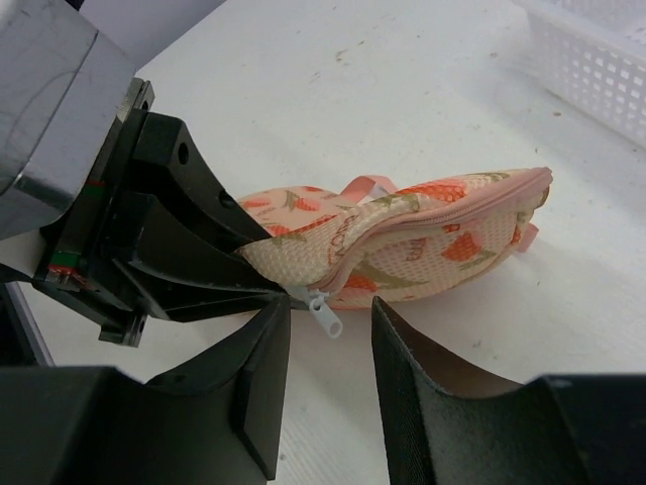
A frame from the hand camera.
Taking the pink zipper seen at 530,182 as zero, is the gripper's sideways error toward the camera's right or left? Left
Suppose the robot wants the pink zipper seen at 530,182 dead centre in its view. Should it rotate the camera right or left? Right
